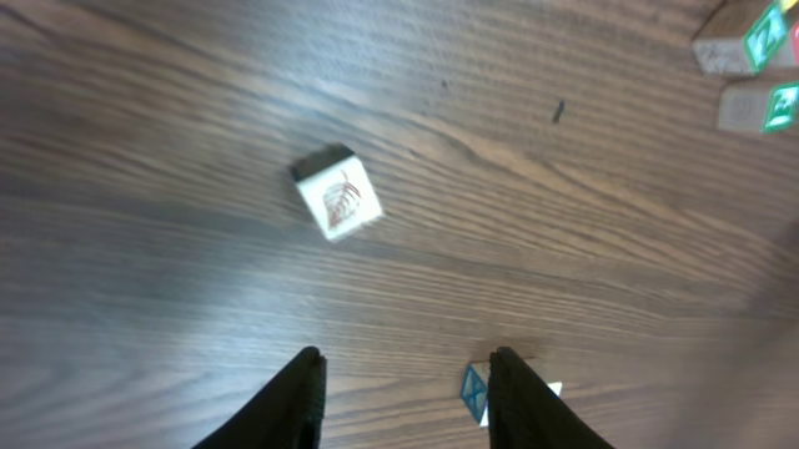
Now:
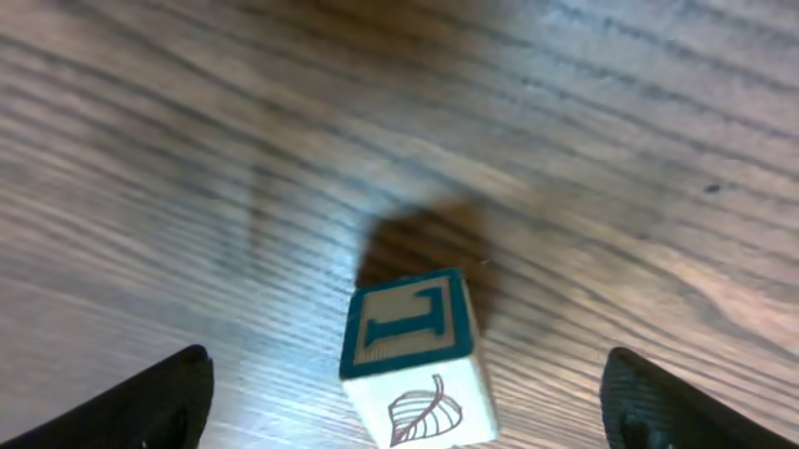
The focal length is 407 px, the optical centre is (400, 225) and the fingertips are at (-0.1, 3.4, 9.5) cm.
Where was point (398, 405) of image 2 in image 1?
[327, 195]
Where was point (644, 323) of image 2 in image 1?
[442, 165]
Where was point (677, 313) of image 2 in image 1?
[454, 157]
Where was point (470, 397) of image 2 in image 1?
[362, 183]
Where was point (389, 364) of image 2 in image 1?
[317, 167]
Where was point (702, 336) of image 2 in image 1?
[471, 168]
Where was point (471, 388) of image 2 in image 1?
[361, 176]
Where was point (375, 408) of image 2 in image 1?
[315, 200]
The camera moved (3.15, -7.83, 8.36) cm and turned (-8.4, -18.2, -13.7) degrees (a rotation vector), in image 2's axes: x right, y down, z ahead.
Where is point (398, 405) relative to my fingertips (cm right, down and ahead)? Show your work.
Match in image 1: (327, 195)
Lens distortion: small
With the camera's turn undone = (327, 195) rotated by (8.4, 18.2, 13.7) degrees = (473, 133)
Disparity in y = 133 - 405 = -272 px
Pixels from centre = 133 - 225 = -92 px
Depth = (focal length · move down - pixels from centre · move ahead) / disparity = (407 · (-7.83) - (-92) · 8.36) / (-272) = (-3186.81 - (-769.12)) / (-272) = -2417.69 / (-272) = 8.9 cm
Right of the camera = (x - centre x) · depth / focal length = (398 - 400) · 8.9 / 407 = 0.0 cm
Down from the camera = (y - centre y) · depth / focal length = (405 - 225) · 8.9 / 407 = 3.9 cm
From the fingertips = (right, down, depth) - fingertips = (0.0, 3.9, 8.9) - (-0.1, 3.4, 9.5) = (0.1, 0.5, -0.6) cm
Between the fingers? yes
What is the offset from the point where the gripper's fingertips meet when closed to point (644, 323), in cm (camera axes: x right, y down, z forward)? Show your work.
Match in image 1: (442, 165)
Lens distortion: small
With the camera's turn undone = (442, 165) rotated by (8.4, 18.2, 13.7) degrees = (608, 124)
Disparity in y = 124 - 323 = -199 px
Pixels from centre = 124 - 225 = -101 px
Depth = (focal length · move down - pixels from centre · move ahead) / disparity = (407 · (-7.83) - (-101) · 8.36) / (-199) = (-3186.81 - (-844.36)) / (-199) = -2342.45 / (-199) = 11.8 cm
Right of the camera = (x - centre x) · depth / focal length = (644 - 400) · 11.8 / 407 = 7.1 cm
Down from the camera = (y - centre y) · depth / focal length = (323 - 225) · 11.8 / 407 = 2.8 cm
From the fingertips = (right, down, depth) - fingertips = (7.1, 2.8, 11.8) - (-0.1, 3.4, 9.5) = (7.2, -0.6, 2.3) cm
Between the fingers? no
